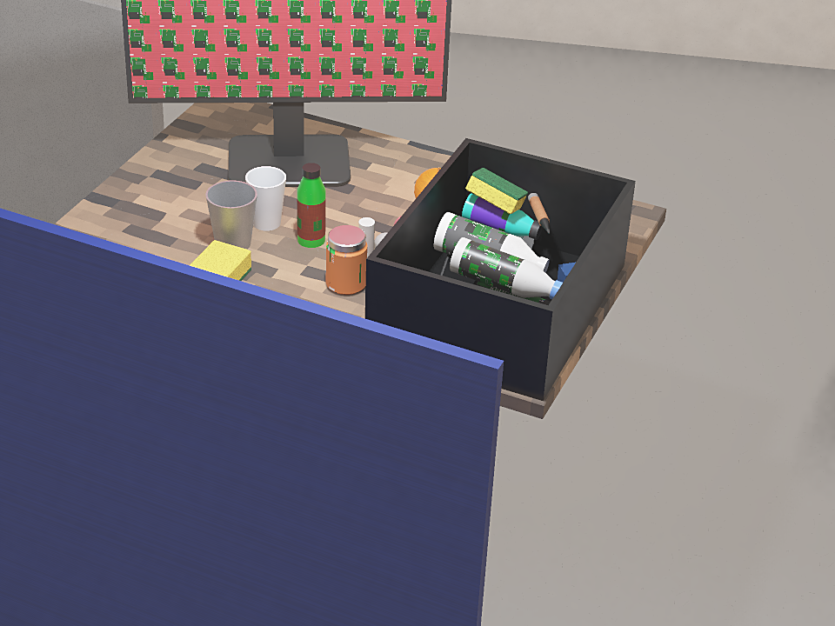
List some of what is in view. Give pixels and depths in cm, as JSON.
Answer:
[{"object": "cup", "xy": [268, 196], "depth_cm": 286.7}, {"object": "monitor", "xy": [286, 65], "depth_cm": 297.6}]

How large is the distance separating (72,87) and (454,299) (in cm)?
156.2

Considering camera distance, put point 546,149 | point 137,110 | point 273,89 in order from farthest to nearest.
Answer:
point 546,149, point 137,110, point 273,89

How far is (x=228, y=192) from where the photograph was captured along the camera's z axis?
9.398 ft

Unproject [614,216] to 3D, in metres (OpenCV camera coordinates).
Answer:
(0.313, -0.154, 2.694)

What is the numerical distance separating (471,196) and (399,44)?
346 mm

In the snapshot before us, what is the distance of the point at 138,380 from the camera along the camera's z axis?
253.2 cm

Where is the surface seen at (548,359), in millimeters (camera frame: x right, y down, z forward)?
(196, 70, 2532)

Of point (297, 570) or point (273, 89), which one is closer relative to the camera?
point (297, 570)

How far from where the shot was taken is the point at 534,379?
2.559 metres

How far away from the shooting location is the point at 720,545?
11.157 feet

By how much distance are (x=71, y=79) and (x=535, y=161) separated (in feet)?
4.513

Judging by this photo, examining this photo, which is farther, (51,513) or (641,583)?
(641,583)

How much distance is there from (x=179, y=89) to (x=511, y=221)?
0.660 meters

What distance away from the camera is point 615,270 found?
2.816 meters

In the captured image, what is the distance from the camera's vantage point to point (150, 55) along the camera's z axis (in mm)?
2943

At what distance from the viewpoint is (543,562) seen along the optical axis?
10.971 ft

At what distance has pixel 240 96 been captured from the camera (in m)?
3.005
